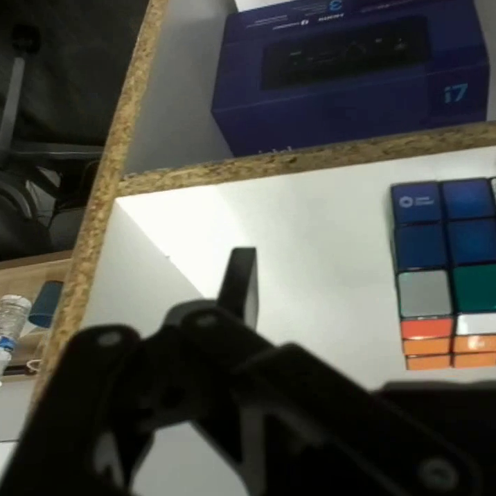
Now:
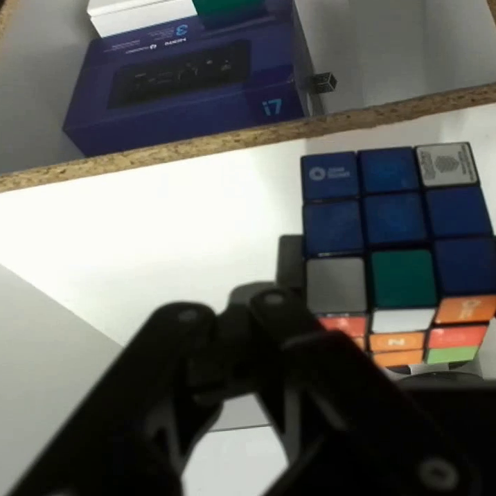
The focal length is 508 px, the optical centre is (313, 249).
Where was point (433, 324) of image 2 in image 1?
moved
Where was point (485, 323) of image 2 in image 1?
moved
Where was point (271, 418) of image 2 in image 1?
on the gripper
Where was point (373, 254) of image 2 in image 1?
moved
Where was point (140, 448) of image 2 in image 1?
on the gripper
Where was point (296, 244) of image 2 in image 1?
moved
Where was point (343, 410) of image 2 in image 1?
on the gripper
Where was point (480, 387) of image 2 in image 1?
on the gripper
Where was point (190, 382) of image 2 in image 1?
on the gripper
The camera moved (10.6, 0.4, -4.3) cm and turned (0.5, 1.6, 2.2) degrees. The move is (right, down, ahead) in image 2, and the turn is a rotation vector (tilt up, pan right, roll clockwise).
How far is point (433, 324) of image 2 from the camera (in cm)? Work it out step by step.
In image 1: it moved, so can't triangulate
Depth ≈ 15.5 cm
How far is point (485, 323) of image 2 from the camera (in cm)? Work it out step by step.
In image 1: it moved, so can't triangulate
Depth ≈ 15.8 cm
